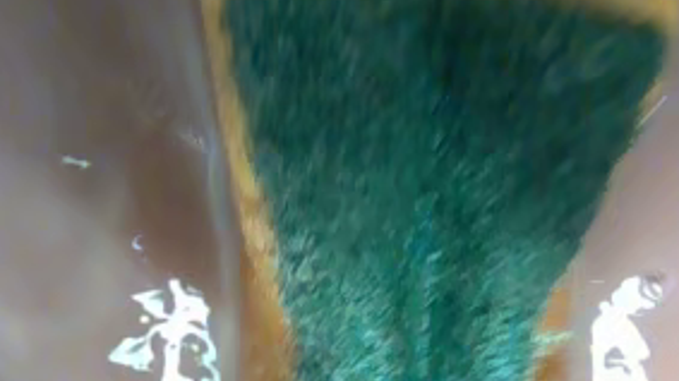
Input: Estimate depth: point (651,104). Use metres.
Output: 0.109 m
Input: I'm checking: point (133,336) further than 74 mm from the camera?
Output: yep
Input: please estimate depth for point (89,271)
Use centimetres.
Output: 11.9 cm
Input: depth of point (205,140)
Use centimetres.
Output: 11.1 cm
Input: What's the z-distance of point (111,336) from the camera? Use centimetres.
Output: 12.3 cm
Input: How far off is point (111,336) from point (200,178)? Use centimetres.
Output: 3.0 cm
